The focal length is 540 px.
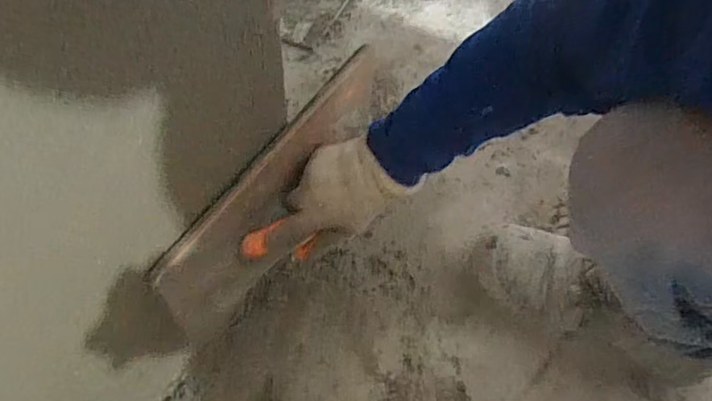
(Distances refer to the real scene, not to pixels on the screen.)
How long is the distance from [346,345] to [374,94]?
399 millimetres

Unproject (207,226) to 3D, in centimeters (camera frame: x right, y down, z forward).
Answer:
(-12.8, 2.3, 46.0)

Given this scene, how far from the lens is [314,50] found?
2.911 feet

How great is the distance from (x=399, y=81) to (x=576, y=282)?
16.90 inches

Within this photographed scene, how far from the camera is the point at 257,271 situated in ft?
1.702

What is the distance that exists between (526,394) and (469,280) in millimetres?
142

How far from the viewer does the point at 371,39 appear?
0.911m

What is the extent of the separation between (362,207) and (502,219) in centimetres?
28.1

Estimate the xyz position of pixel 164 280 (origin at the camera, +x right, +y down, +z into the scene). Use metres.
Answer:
(-0.159, 0.067, 0.445)

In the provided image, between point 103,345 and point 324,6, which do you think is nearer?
point 103,345

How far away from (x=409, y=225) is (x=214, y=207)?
0.982 feet

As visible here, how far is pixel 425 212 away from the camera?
71.3 centimetres

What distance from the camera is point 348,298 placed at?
2.119 ft

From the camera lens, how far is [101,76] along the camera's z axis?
300mm

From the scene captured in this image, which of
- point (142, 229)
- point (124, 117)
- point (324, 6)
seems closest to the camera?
point (124, 117)

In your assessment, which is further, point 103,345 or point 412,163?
point 412,163

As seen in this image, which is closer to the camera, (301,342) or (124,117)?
(124,117)

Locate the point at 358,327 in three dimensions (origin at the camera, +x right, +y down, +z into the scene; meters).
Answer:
(0.002, 0.149, 0.629)

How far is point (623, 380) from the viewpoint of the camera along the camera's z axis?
60.6 cm

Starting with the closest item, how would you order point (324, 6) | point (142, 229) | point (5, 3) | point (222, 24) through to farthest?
1. point (5, 3)
2. point (222, 24)
3. point (142, 229)
4. point (324, 6)

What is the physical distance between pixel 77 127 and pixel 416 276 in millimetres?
451

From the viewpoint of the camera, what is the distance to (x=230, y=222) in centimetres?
47.9

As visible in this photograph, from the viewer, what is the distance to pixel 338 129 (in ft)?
1.904
